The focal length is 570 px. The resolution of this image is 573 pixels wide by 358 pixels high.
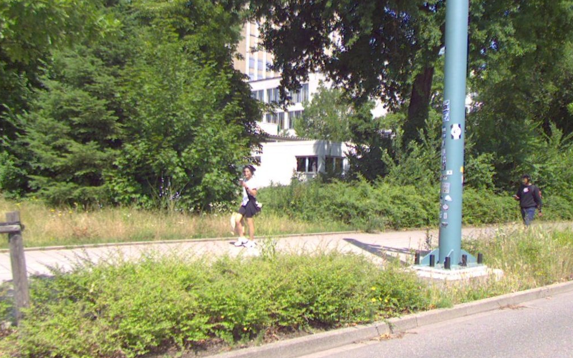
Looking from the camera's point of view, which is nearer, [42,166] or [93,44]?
[93,44]

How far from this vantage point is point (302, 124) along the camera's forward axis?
62.2m

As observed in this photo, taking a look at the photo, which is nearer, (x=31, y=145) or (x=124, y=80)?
(x=31, y=145)

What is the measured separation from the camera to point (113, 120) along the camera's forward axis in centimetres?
1544

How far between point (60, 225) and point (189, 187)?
4492mm

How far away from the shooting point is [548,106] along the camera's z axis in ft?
97.9

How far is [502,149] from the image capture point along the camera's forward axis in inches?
879

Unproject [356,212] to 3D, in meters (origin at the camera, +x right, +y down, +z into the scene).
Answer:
(1.94, 0.89, 15.78)

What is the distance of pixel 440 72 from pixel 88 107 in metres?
44.4

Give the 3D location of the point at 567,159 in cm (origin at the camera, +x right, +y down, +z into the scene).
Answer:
(1265, -84, 2608)

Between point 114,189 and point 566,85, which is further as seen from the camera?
point 566,85

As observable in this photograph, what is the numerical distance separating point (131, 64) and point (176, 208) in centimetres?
441

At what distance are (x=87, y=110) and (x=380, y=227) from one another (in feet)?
28.0

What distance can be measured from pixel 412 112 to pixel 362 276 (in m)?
17.0

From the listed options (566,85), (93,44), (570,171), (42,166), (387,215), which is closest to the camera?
(93,44)

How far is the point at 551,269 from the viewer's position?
9.16 m

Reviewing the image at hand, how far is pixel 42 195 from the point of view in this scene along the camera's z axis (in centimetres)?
1527

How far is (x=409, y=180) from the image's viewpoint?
1828cm

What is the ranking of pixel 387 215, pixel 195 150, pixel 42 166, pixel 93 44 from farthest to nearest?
1. pixel 42 166
2. pixel 387 215
3. pixel 195 150
4. pixel 93 44

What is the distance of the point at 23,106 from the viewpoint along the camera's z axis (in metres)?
19.4

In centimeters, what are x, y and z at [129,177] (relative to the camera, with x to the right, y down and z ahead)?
(-423, -4, 1515)

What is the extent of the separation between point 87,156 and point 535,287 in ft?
37.5

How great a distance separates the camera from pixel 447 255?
8.44m
